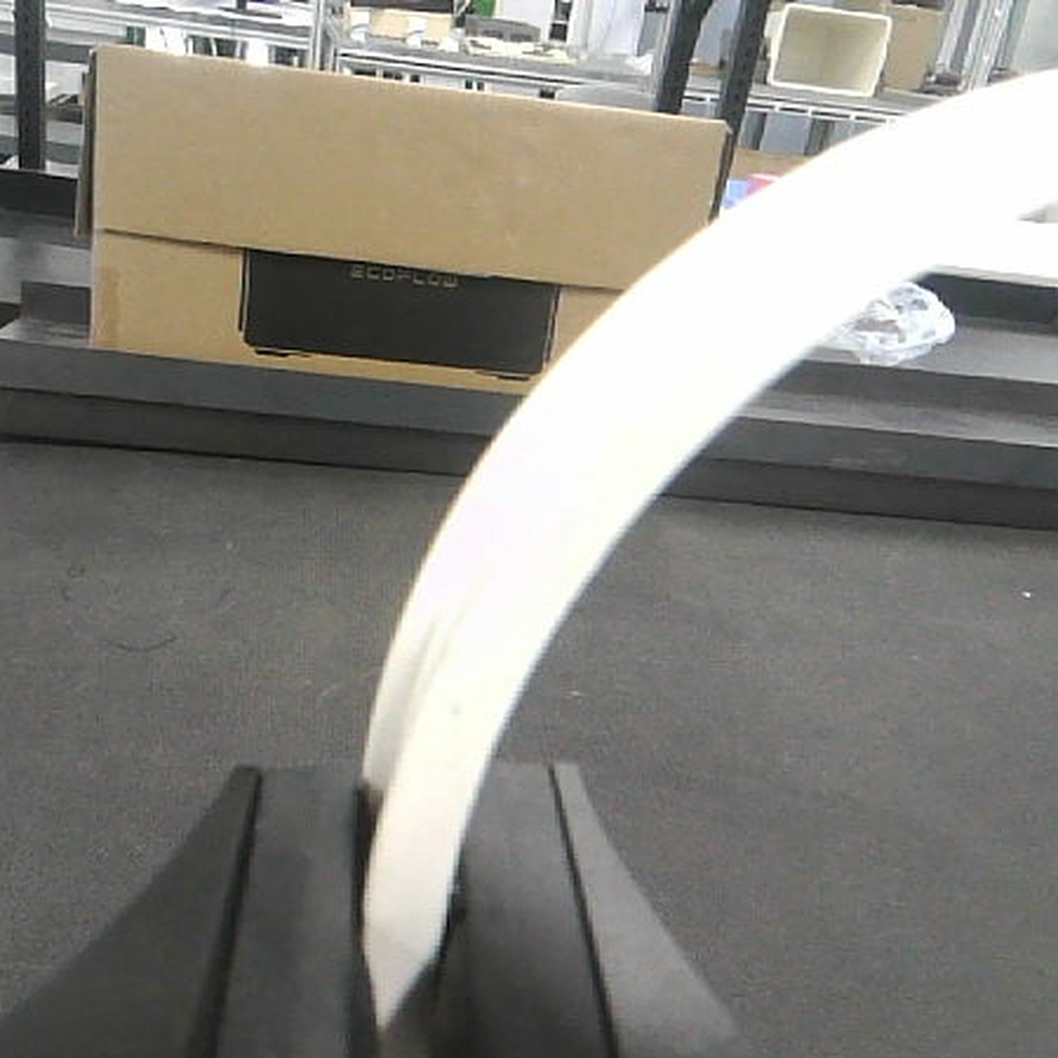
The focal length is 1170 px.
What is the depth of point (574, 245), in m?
0.904
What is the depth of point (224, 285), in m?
0.900
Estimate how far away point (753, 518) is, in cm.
93.2
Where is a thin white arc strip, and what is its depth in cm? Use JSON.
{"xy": [741, 304], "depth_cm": 8.4}
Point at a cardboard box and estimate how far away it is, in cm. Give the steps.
Pixel: (311, 222)
Edge pixels: (377, 378), (412, 86)
Size in the image = √((412 - 377)² + (378 - 86)²) = 294 px
Physical size ≈ 21.9 cm
Distance from the camera = focal length × physical size / size in the image = 1170 × 21.9 / 294 = 87.2 cm
